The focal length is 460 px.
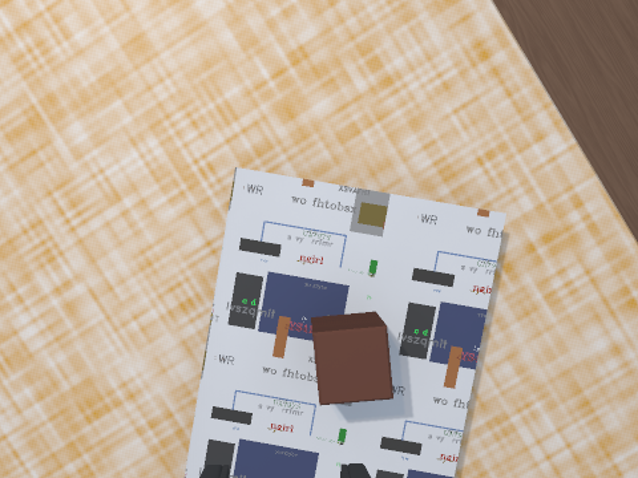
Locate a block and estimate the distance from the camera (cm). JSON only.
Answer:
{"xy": [351, 359], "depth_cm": 20.0}

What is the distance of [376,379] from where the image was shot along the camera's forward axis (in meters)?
0.201

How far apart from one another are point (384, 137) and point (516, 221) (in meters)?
0.082

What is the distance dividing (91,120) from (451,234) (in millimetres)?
195

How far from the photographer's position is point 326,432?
0.770 ft

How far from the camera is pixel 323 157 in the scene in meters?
0.244

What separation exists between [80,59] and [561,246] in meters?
0.271

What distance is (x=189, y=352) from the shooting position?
0.246 meters

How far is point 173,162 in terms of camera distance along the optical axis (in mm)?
241

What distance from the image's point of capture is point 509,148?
0.248 meters

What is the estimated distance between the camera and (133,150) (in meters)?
0.239

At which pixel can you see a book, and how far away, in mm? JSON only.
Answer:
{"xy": [332, 271], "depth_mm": 230}

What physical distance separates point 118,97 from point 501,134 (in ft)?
0.660

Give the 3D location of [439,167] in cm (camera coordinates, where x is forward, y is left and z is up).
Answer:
(24.7, -6.2, 3.7)

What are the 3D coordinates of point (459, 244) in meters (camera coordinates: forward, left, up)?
(0.232, -0.068, -0.003)

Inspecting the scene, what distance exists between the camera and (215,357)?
23.0 centimetres
